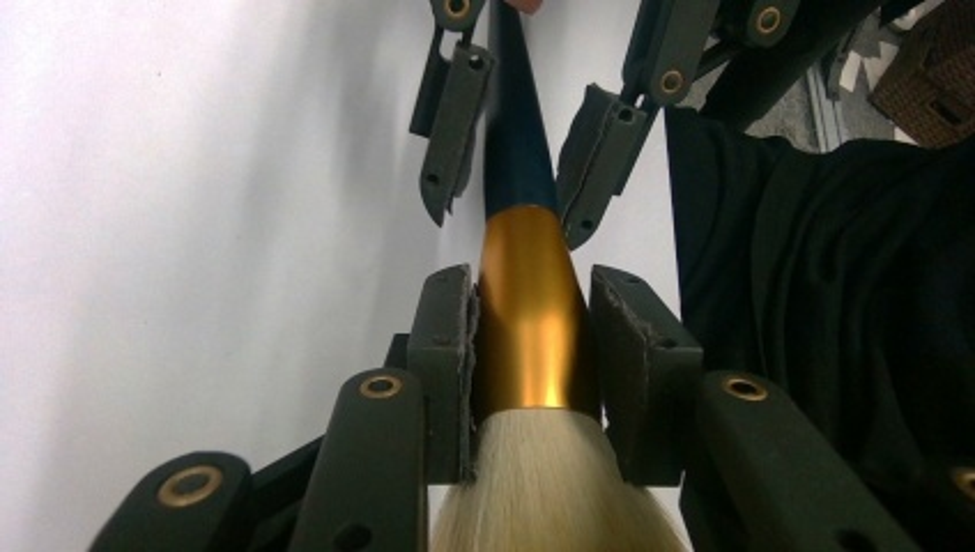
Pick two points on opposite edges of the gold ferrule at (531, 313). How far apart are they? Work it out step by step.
True size ≈ 1.7 cm
Endpoints: (481, 313), (585, 313)
Apparent size = 585 − 481 = 104 px
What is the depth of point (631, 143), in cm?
11.7
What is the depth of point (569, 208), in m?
0.123
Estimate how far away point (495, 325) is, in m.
0.080
